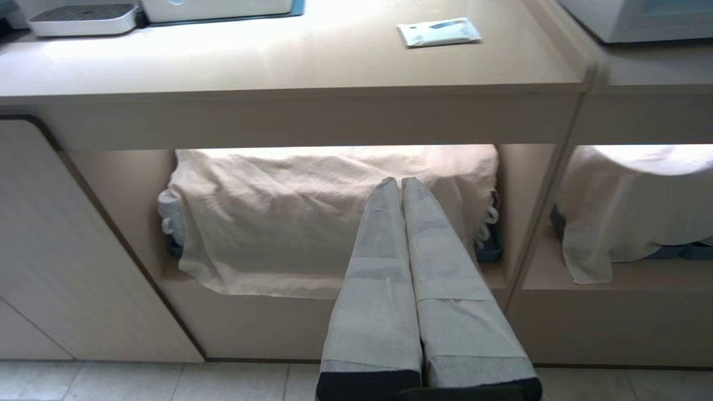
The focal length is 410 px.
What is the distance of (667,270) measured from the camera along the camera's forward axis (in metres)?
0.906

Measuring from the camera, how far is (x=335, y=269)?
93.4cm

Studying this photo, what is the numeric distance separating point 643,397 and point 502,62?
1.059 meters

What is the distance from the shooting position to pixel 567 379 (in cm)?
112.8

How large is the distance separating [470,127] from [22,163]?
74.8 centimetres

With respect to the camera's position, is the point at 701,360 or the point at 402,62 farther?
the point at 701,360

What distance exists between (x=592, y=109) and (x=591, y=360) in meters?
0.858

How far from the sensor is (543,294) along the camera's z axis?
90.3 centimetres

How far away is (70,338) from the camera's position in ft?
3.737

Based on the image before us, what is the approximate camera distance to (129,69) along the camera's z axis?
66.5 cm

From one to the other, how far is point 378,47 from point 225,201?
488 millimetres

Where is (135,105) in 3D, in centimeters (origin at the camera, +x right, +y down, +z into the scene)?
(-33.0, -14.1, 61.5)

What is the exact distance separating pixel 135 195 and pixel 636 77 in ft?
3.036

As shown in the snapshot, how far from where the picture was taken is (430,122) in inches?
23.85

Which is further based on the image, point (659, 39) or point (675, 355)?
point (675, 355)

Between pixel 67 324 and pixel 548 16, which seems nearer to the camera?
pixel 548 16

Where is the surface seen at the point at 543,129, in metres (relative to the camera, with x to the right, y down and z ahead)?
(0.281, -0.106, 0.607)

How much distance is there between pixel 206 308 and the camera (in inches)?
39.81

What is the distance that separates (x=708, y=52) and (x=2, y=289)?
4.901 ft

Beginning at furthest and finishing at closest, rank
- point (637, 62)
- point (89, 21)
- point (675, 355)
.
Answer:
point (675, 355)
point (89, 21)
point (637, 62)

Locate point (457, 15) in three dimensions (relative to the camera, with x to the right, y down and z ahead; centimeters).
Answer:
(18.6, -34.3, 75.7)

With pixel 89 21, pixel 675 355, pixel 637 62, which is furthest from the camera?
pixel 675 355

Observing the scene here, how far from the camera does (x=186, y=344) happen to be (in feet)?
3.683
